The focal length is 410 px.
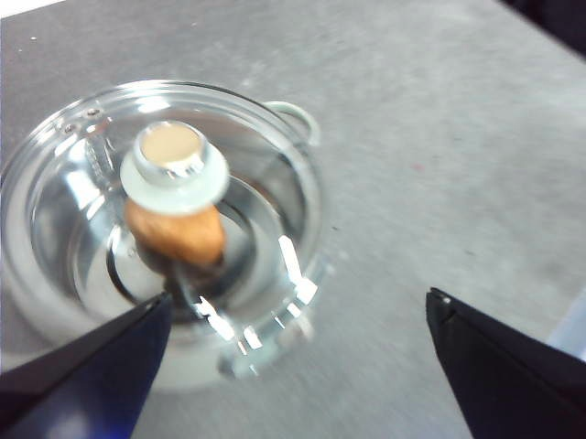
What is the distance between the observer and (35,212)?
1.006 feet

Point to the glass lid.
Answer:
(265, 182)

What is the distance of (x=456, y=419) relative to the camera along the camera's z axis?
40.1 centimetres

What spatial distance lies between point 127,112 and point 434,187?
0.375 metres

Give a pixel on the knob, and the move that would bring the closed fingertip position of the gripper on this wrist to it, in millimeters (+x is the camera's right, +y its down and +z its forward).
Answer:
(173, 165), offset (-80, -61, 131)

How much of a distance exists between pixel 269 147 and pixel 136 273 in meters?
0.167

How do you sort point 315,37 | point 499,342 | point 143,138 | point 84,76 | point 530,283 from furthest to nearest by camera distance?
point 315,37
point 84,76
point 530,283
point 143,138
point 499,342

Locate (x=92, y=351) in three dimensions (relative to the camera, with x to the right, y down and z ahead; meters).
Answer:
(-0.045, 0.029, 0.091)

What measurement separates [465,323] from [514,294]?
1.407 ft

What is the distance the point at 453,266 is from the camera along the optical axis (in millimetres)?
486

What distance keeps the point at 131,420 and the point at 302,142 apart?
292 millimetres

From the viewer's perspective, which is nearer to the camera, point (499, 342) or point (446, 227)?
point (499, 342)

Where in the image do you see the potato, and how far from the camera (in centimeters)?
(175, 233), 34.2 centimeters

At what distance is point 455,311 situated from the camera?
11.3cm

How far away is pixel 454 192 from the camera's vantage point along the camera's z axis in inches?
21.40

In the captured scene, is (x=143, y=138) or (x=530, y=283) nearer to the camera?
(x=143, y=138)

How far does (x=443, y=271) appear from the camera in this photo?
0.481 m

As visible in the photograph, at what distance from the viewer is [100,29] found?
0.588 meters

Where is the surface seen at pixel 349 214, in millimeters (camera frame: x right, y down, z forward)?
(60, -7, 501)

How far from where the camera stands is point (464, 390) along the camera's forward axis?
109mm
